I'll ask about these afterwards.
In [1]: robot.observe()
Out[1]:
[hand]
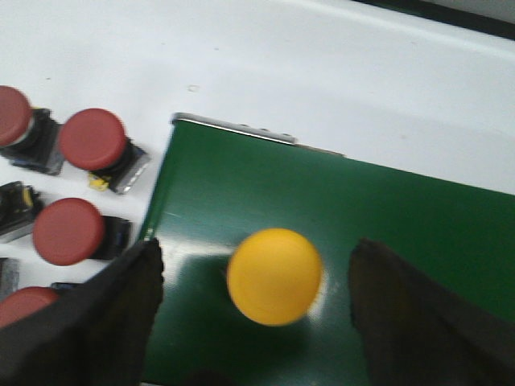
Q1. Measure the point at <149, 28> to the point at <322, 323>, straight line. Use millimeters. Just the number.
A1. 264

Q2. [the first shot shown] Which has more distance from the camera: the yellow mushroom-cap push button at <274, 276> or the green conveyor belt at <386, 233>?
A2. green conveyor belt

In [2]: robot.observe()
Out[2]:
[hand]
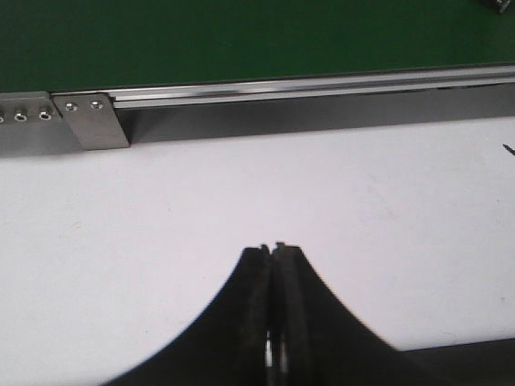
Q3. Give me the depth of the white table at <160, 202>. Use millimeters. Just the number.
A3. 330

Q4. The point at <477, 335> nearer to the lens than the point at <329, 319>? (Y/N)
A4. N

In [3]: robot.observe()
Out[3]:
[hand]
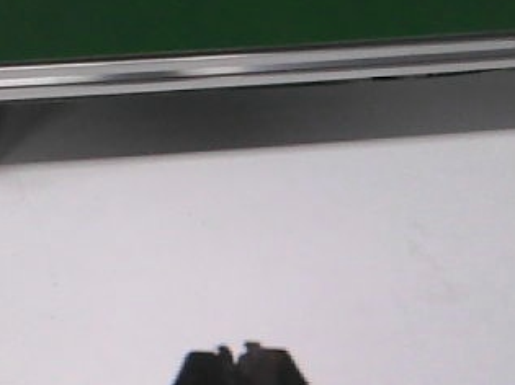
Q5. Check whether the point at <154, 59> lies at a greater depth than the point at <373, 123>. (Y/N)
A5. N

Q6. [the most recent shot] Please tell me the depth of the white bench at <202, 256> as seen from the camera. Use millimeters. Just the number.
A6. 333

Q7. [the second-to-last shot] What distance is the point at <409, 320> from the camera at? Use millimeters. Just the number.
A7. 301

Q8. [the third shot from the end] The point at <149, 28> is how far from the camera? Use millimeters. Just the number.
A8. 330

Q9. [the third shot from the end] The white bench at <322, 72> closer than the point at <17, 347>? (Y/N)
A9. N

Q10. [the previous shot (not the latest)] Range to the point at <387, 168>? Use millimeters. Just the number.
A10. 346

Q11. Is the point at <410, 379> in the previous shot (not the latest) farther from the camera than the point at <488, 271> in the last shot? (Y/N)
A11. N

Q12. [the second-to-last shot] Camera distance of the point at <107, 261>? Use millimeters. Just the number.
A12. 312

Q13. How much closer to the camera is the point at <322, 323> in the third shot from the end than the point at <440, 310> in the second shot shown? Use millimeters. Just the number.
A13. 79

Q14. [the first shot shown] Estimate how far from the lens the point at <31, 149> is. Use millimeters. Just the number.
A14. 266

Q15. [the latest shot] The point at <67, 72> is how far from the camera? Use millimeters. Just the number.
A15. 293

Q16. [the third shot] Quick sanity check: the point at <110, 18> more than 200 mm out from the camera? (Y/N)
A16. Y

